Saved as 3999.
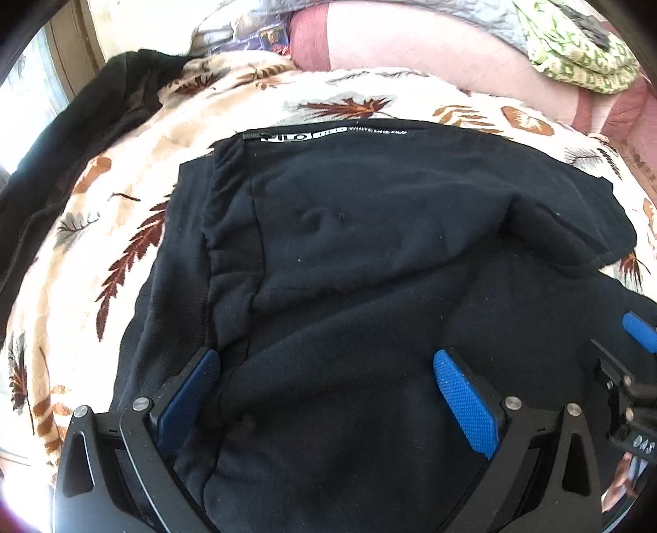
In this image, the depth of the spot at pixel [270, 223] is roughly 13.7 centimetres.
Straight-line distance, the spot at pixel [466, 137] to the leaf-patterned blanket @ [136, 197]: 32.4 centimetres.
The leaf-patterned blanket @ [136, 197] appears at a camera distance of 17.5 centimetres.
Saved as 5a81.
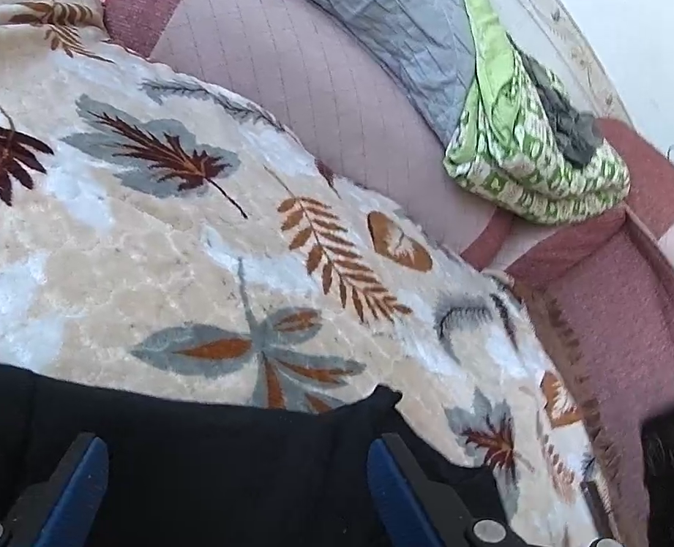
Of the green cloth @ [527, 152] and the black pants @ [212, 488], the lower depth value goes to the black pants.
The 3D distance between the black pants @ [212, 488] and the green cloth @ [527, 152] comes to 62.4 centimetres.
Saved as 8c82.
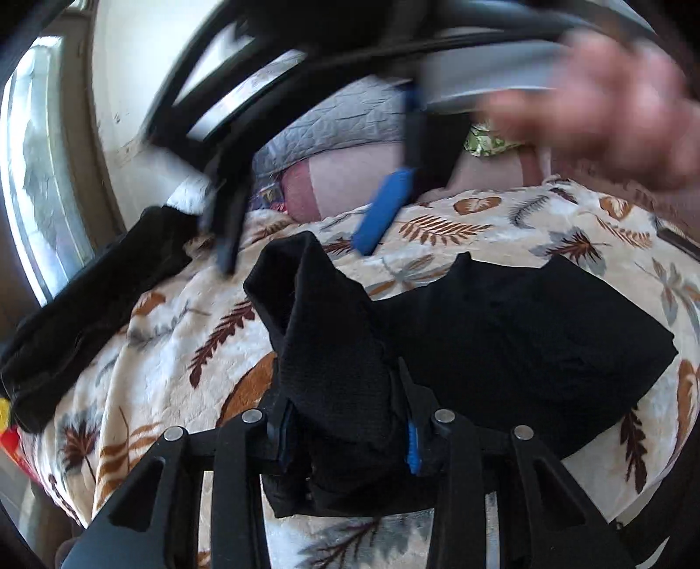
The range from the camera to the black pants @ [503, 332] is 17.4 centimetres.
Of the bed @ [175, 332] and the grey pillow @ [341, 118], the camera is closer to the bed.
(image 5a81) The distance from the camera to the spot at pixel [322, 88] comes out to 59.1 centimetres.
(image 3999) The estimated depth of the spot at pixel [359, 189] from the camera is 14.2 centimetres.
